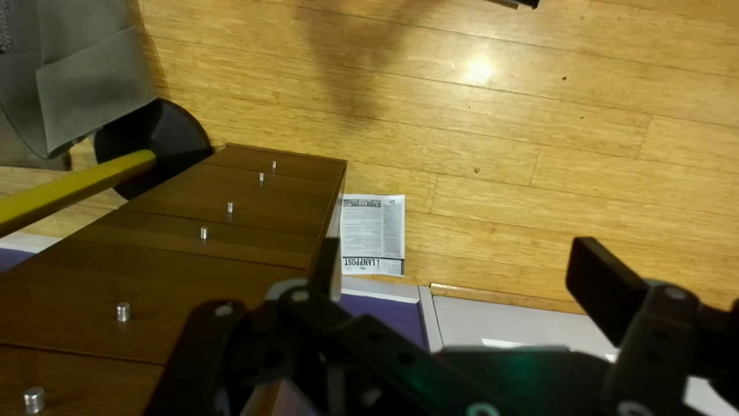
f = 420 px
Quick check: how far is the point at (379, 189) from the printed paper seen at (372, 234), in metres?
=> Roughly 0.154 metres.
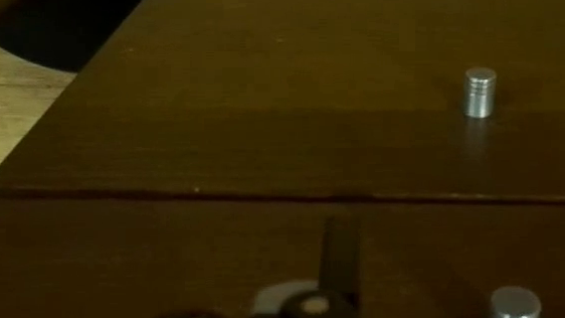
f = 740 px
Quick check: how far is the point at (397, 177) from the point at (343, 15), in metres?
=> Roughly 0.153 metres.
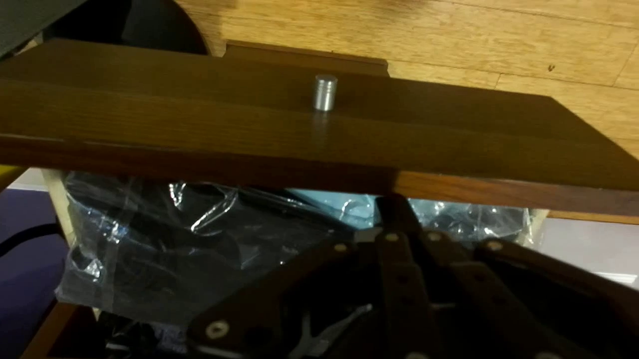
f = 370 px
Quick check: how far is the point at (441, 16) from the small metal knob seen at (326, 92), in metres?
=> Roughly 0.761 metres.
